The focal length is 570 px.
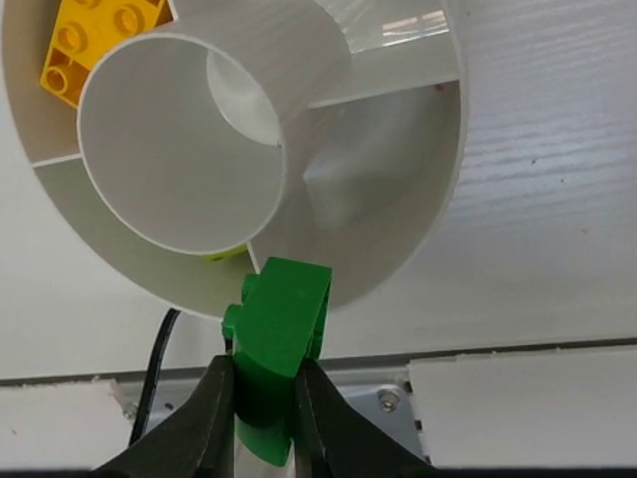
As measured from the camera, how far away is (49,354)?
38.8 cm

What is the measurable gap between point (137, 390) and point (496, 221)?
25.8 cm

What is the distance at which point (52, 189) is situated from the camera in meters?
0.203

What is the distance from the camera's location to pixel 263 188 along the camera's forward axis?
0.605 ft

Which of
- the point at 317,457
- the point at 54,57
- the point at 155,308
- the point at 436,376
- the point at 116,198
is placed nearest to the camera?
the point at 317,457

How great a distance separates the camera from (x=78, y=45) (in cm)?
18.5

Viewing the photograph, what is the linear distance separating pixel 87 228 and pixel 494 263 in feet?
0.609

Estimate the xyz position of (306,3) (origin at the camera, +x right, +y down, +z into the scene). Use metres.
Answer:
(-0.005, -0.084, 0.211)

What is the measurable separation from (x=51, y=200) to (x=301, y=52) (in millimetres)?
104

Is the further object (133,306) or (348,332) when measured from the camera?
(133,306)

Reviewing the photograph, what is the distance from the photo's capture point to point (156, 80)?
0.595 ft

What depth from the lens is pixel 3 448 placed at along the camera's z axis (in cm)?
45.0

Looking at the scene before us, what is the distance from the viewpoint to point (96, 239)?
211mm

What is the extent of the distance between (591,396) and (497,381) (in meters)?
0.046

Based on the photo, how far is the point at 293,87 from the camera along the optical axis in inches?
6.24

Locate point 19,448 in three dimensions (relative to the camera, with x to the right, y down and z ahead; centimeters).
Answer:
(-25.0, 17.5, 44.3)

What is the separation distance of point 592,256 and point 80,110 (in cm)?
22.6

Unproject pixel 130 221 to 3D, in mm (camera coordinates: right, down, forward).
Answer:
(-57, -5, 169)

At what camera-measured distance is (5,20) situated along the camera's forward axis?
175mm

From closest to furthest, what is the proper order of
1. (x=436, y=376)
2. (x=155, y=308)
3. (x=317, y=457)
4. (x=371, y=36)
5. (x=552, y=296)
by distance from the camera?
(x=317, y=457) → (x=371, y=36) → (x=552, y=296) → (x=436, y=376) → (x=155, y=308)

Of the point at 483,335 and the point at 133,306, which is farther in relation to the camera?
the point at 133,306

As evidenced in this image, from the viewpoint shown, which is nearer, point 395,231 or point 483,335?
point 395,231

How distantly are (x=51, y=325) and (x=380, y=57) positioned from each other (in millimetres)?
290
